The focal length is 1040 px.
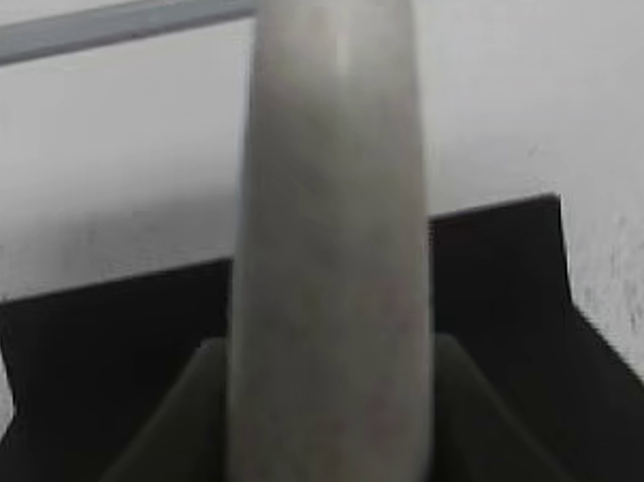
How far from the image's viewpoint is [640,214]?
11.39 inches

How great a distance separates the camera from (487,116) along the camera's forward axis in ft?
0.922

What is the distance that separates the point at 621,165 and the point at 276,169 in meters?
0.214

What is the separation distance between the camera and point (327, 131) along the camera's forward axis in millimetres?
89

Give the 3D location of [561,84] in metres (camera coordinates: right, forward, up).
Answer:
(0.065, 0.279, 0.042)

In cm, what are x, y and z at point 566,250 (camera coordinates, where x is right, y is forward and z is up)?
(6.8, 29.1, -0.3)

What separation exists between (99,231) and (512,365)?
11.6 cm

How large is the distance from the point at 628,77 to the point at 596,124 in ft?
0.049

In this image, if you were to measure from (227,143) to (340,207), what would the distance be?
19.5cm

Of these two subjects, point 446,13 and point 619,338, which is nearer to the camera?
point 446,13

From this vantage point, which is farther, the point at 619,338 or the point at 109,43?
the point at 619,338

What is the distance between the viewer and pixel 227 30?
0.895 ft

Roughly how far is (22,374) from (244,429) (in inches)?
8.38

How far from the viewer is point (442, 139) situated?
282 mm

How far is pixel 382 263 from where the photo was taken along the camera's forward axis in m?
0.090

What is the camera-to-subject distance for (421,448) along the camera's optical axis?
0.308 feet

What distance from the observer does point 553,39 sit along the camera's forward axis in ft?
0.907

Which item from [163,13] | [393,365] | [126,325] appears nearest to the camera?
[393,365]

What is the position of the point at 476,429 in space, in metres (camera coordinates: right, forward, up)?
(0.014, 0.096, -0.017)

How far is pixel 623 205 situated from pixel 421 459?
211 millimetres

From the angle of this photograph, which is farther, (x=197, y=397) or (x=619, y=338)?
(x=619, y=338)

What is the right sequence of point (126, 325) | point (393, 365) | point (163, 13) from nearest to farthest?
point (393, 365)
point (163, 13)
point (126, 325)

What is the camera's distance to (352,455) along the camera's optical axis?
0.293ft
